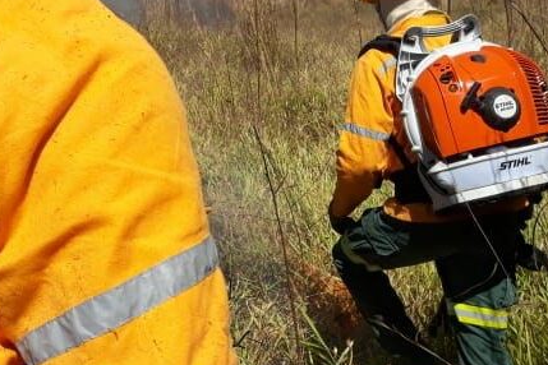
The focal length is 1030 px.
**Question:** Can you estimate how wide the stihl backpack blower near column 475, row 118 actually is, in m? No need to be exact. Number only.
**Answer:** 0.41

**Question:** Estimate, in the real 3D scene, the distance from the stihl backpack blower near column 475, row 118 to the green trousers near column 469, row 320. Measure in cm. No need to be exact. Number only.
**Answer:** 62

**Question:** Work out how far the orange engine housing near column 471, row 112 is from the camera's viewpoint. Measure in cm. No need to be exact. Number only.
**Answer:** 272

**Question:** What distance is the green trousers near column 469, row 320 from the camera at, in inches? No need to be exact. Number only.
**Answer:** 116

